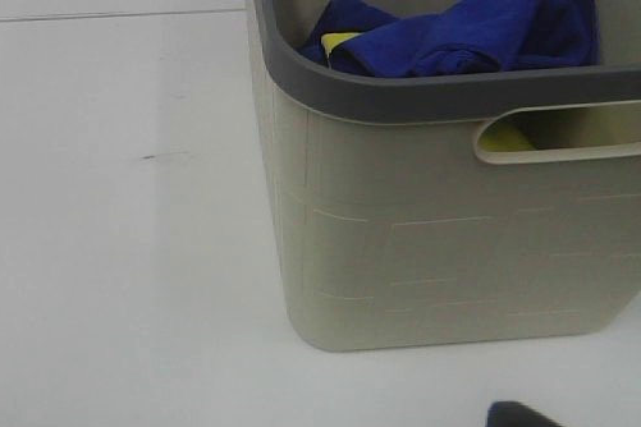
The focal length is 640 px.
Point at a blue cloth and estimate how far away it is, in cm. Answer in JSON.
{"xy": [449, 31], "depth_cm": 41.7}
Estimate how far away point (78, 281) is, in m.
0.46
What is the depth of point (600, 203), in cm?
30.4
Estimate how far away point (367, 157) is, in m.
0.27
